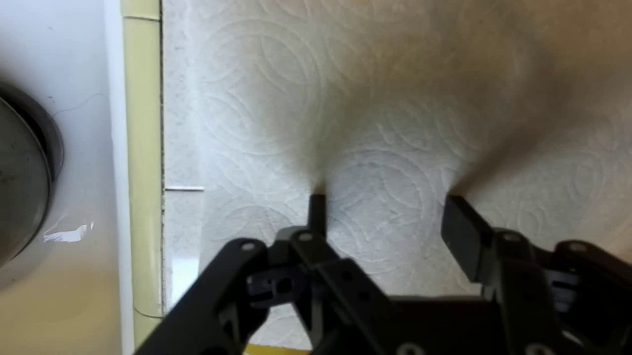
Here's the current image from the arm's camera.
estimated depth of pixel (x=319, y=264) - 102mm
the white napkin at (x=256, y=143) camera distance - 162mm
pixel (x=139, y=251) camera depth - 192mm
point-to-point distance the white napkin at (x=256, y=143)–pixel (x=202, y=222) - 51mm
